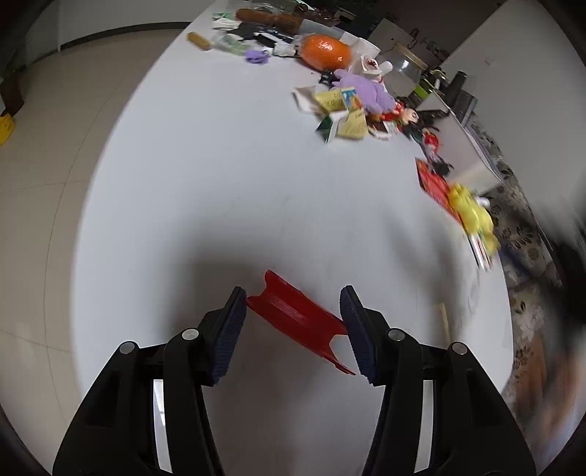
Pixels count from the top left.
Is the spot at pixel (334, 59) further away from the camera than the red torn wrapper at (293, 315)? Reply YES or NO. YES
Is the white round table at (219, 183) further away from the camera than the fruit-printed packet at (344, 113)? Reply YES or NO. NO
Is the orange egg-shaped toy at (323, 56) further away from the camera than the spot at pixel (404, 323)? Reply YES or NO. YES
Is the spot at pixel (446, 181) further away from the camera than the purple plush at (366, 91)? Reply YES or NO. YES
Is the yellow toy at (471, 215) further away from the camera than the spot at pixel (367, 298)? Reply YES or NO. YES
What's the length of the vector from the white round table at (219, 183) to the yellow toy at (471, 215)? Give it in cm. 45.8cm
